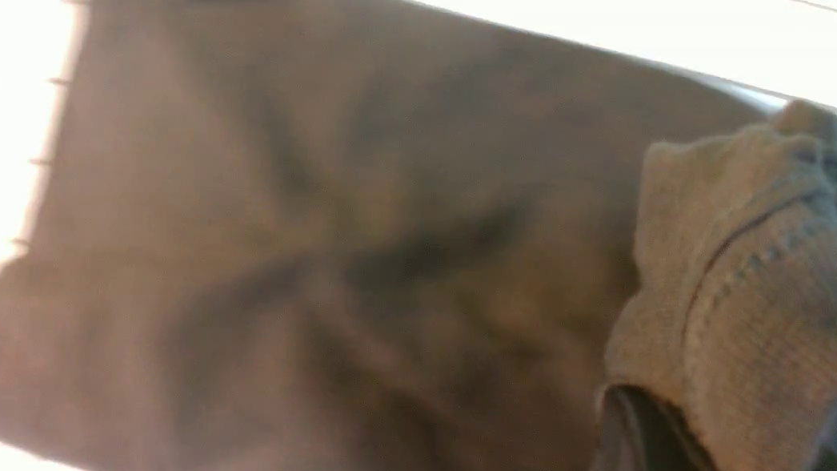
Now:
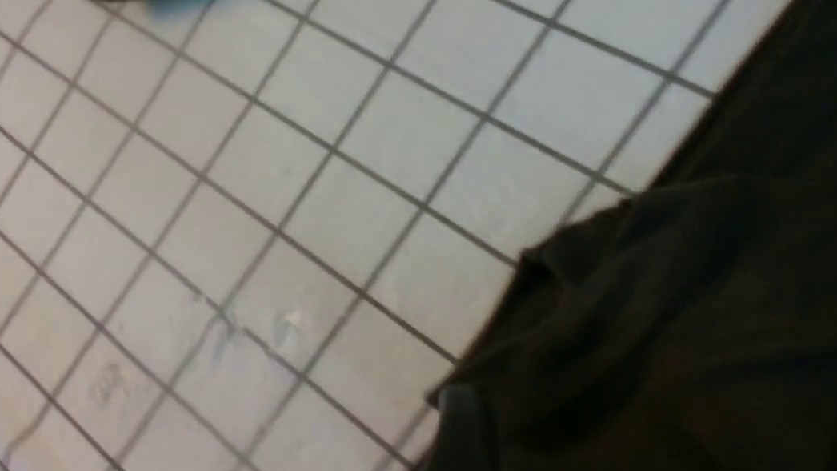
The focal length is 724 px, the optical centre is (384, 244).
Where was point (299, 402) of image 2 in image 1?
out of view
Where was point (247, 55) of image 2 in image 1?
out of view
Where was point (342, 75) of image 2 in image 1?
out of view
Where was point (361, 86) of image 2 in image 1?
out of view
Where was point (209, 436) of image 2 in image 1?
out of view
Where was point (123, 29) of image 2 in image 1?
out of view
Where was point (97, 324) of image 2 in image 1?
out of view
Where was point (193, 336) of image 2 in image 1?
out of view
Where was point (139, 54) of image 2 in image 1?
out of view
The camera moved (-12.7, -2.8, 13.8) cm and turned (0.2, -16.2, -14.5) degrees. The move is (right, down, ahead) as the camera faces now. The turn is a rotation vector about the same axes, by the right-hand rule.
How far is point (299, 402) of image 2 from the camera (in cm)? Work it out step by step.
In image 1: out of view, so can't triangulate
Estimated depth ≈ 26.7 cm
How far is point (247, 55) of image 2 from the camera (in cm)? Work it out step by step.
In image 1: out of view, so can't triangulate
Estimated depth ≈ 30.0 cm
